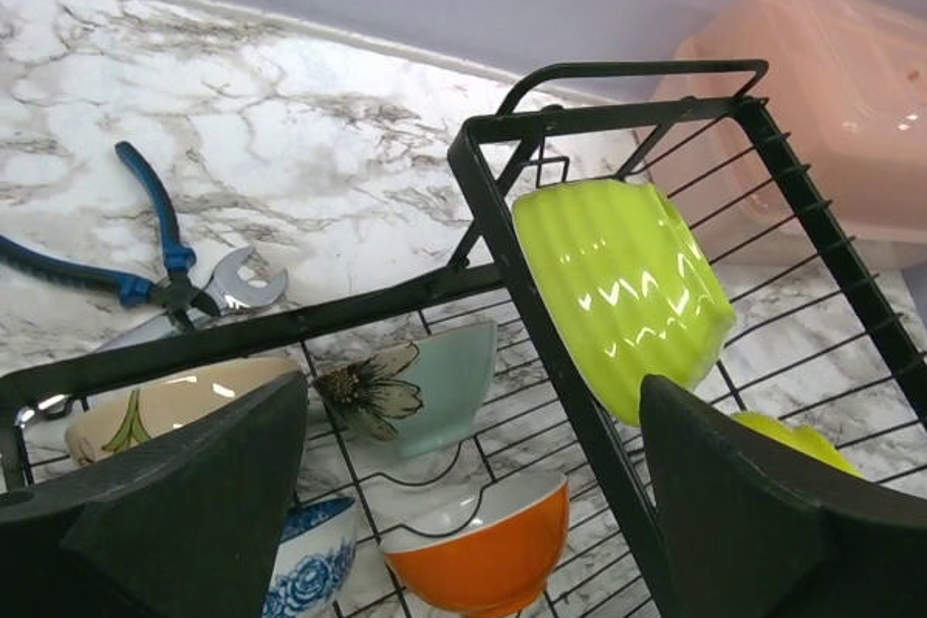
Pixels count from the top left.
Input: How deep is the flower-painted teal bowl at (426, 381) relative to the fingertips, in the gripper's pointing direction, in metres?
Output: 0.11 metres
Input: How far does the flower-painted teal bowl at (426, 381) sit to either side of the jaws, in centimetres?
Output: 3 centimetres to the left
